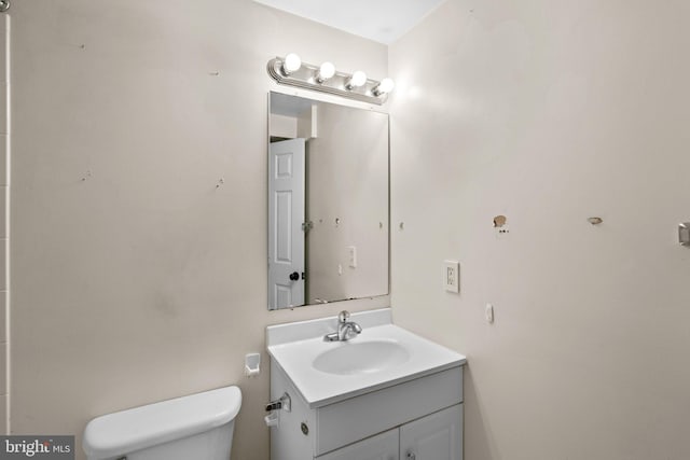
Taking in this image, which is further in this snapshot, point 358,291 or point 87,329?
point 358,291

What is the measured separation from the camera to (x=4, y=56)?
3.23 ft

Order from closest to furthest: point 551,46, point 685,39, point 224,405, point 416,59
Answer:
point 685,39 → point 551,46 → point 224,405 → point 416,59

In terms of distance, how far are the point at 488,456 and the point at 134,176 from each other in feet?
5.36

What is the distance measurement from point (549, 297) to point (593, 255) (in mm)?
179

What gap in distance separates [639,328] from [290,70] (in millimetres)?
1450

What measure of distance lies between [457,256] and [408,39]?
108 cm

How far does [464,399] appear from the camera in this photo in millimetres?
1236

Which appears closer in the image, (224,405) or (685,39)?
(685,39)

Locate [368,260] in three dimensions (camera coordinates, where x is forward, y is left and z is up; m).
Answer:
(1.64, -0.12, -0.16)

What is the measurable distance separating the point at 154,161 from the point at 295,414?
3.46ft

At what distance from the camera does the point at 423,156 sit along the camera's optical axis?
57.0 inches

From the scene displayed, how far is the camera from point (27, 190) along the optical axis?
3.34 feet

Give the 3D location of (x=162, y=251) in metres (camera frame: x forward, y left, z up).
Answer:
(1.19, 0.69, -0.08)

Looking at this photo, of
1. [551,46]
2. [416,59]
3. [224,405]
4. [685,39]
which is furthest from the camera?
[416,59]

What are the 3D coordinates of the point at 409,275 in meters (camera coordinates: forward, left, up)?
(1.55, -0.31, -0.22)

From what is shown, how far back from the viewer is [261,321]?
4.52ft

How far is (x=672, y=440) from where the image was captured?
2.39ft

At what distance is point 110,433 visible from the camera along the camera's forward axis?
39.3 inches

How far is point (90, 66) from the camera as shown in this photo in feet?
3.58

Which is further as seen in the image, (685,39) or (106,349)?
(106,349)

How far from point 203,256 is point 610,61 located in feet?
4.72

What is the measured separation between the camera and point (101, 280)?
43.6 inches
